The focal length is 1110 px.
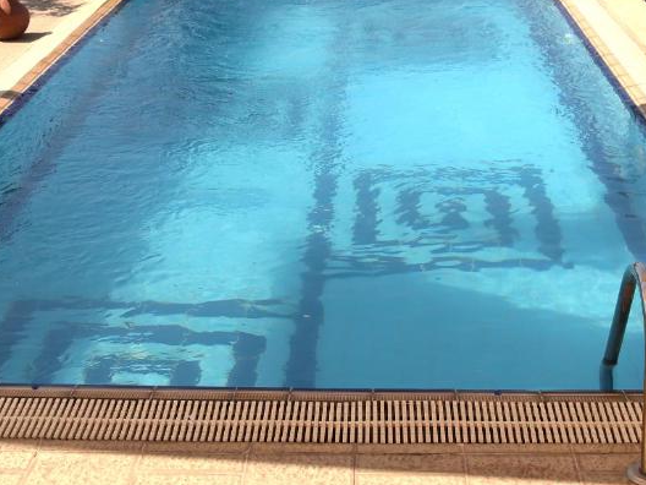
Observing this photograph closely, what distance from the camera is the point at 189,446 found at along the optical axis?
3128 mm

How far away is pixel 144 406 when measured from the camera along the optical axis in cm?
333

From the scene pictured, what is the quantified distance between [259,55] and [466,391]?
5279 millimetres

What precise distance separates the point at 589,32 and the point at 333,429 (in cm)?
558

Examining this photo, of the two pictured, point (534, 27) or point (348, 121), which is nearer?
point (348, 121)

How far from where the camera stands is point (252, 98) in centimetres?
723

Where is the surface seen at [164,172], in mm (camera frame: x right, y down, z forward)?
(-850, -378, 5918)

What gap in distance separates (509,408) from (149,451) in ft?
3.44

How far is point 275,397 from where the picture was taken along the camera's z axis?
11.0ft

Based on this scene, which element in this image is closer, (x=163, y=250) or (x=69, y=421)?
(x=69, y=421)

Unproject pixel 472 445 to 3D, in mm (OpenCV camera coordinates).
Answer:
(416, 562, 3119)

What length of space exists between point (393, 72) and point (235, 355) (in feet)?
12.9

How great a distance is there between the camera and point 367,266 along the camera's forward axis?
4920mm

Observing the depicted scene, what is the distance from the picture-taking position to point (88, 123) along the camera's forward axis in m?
6.64

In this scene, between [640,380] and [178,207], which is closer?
[640,380]

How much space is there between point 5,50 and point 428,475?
19.3ft

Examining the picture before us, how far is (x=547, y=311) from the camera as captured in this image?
4.52 meters

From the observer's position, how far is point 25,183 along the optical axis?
567 cm

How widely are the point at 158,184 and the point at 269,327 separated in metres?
1.62

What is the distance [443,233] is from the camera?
17.1 ft

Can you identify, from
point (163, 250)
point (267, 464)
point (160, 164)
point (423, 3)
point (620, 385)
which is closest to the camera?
point (267, 464)

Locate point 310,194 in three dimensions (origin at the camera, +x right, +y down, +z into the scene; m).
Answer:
(-0.07, -0.25, 5.69)

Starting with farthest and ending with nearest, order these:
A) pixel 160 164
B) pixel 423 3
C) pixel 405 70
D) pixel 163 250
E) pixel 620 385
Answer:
pixel 423 3
pixel 405 70
pixel 160 164
pixel 163 250
pixel 620 385
